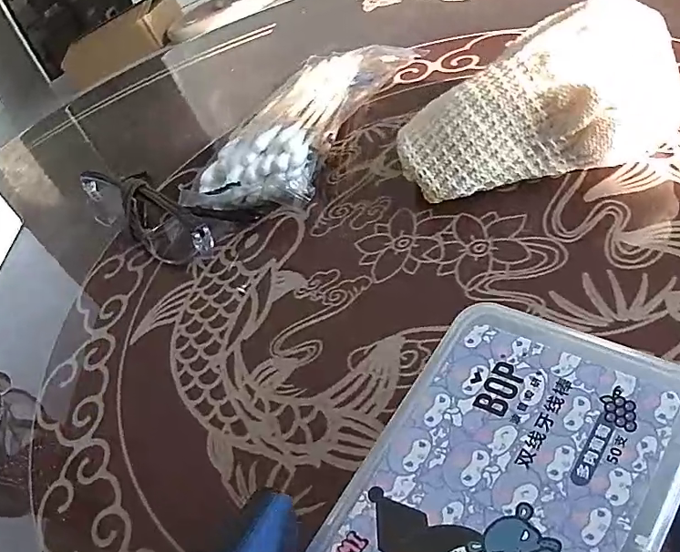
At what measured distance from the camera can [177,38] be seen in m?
2.45

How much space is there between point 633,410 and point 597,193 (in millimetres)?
100

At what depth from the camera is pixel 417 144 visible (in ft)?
0.61

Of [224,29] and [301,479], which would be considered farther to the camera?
[224,29]

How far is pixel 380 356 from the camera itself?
0.16 m

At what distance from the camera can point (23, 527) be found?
0.18m

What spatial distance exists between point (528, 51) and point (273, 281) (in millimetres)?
119

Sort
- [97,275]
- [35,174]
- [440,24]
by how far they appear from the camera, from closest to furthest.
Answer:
[97,275] → [440,24] → [35,174]

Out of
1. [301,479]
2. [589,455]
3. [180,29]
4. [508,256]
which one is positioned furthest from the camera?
[180,29]

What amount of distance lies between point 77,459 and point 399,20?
0.987 feet

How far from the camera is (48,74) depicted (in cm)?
301.6

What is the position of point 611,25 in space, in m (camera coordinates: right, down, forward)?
(0.083, -0.086, 0.156)

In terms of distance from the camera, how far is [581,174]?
18.2 centimetres

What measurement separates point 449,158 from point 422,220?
1.00 inches

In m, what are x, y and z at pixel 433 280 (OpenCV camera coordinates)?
(0.029, 0.001, 0.174)

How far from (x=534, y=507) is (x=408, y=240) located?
114mm

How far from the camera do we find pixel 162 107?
0.39 m

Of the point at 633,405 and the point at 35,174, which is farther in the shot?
the point at 35,174

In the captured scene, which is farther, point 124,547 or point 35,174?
point 35,174

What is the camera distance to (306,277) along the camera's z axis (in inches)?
7.77

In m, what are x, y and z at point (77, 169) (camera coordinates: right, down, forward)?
(-0.198, -0.082, 0.380)

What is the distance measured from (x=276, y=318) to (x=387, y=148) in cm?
9.0

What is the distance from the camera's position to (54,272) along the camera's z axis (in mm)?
290
